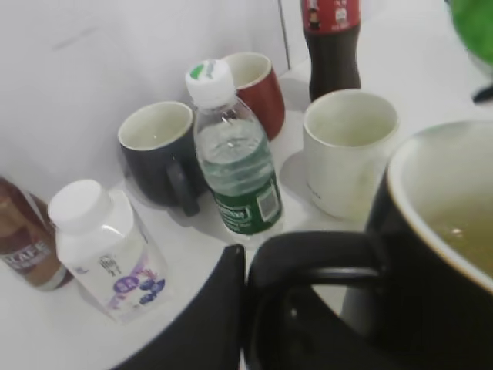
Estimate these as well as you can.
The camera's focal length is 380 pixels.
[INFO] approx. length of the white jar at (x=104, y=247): 127 mm
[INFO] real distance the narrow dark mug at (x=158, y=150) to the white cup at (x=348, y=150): 171 mm
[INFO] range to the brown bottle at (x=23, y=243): 322 mm
